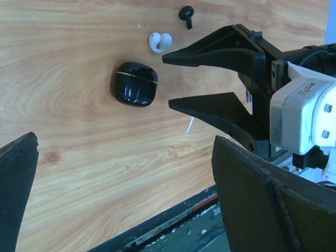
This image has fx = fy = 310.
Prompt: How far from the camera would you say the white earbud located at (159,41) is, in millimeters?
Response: Roughly 343 millimeters from the viewpoint.

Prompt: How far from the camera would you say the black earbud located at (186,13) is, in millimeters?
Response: Roughly 369 millimeters from the viewpoint.

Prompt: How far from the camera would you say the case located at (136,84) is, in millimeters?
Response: Roughly 312 millimeters from the viewpoint.

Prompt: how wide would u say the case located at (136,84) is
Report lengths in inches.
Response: Close to 1.9 inches.

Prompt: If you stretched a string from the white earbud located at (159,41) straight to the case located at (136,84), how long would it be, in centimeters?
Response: ~6.4 centimeters

